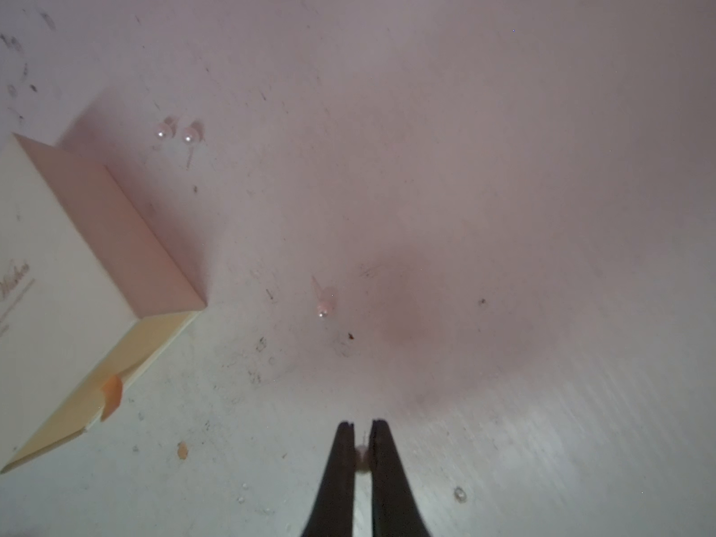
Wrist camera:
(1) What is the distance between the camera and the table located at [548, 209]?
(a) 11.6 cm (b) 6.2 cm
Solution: (a) 11.6 cm
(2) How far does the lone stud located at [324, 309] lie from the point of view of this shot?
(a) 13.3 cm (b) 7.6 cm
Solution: (a) 13.3 cm
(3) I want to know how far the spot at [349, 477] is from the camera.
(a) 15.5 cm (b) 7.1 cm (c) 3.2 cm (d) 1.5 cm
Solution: (b) 7.1 cm
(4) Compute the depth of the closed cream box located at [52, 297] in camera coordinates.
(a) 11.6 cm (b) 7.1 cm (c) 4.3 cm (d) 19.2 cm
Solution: (a) 11.6 cm
